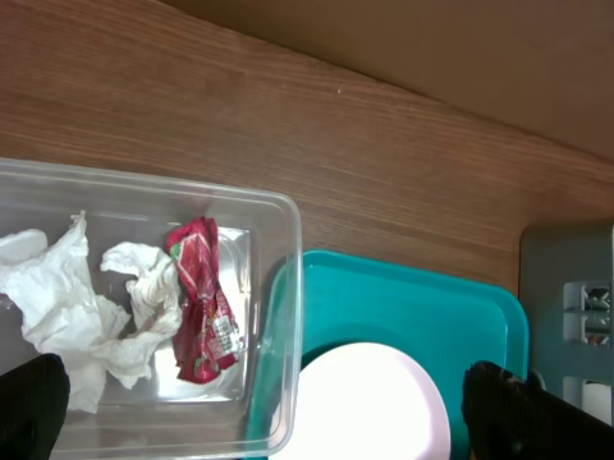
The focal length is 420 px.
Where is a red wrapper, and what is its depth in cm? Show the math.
Location: (207, 337)
Edges: (191, 222), (211, 379)
Apparent span = √((211 - 191)² + (379 - 222)²) = 158 px
Actual span ≈ 13.1 cm
Depth = focal length × actual span / apparent span = 420 × 13.1 / 158 = 34.8 cm
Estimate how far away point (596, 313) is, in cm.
40.6
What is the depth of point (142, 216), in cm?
36.8
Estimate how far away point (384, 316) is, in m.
0.436
